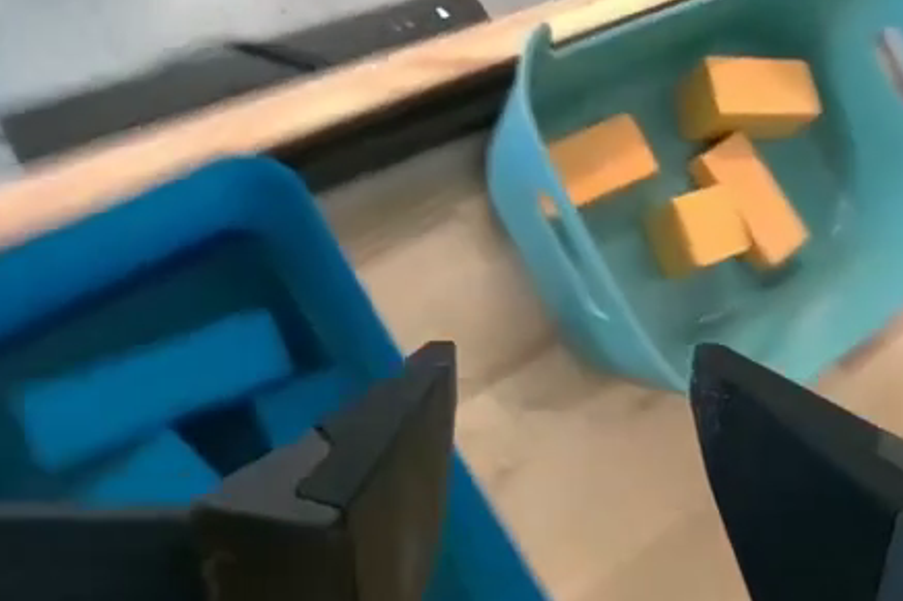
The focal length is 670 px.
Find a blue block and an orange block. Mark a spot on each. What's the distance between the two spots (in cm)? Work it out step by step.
Blue block: at (87, 409), depth ≈ 20.0 cm
Orange block: at (697, 232), depth ≈ 27.8 cm
Offset in the image plane ≈ 21.1 cm
Depth offset = 27.8 - 20.0 = 7.8 cm
Distance = √(offset in the image plane² + depth offset²) = √(21.1² + 7.8²) = 22.5 cm
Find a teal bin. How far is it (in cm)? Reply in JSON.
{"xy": [889, 174], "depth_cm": 32.3}
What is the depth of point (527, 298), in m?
0.280
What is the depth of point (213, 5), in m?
1.106
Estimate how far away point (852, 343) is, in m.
0.230
